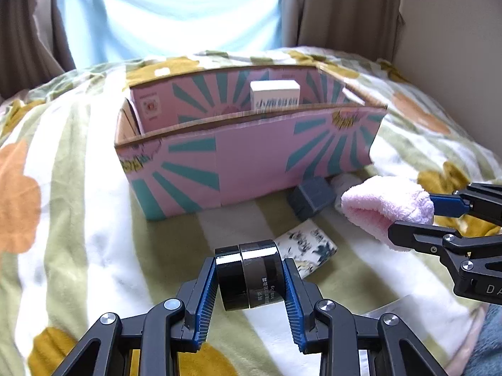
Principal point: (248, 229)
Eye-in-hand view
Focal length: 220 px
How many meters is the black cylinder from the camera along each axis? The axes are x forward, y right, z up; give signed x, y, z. (0.103, -0.001, -0.029)
